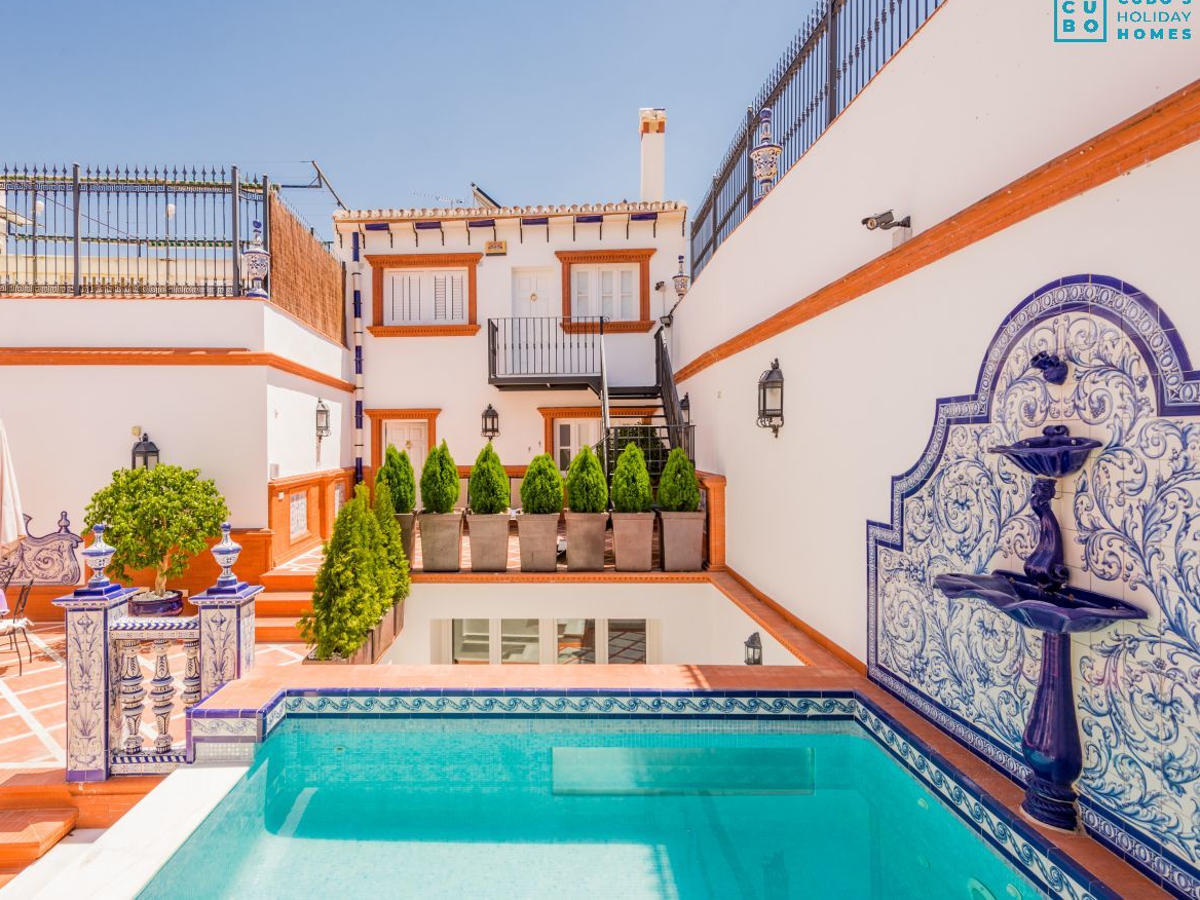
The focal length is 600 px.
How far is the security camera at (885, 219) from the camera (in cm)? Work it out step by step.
Endpoints: (860, 222), (910, 218)
Actual size ≈ 30.3 cm
Apparent size = sqrt((910 - 860)^2 + (222 - 218)^2) = 50 px
Distance from the camera = focal length * actual size / apparent size = 600 * 30.3 / 50 = 363.6 cm
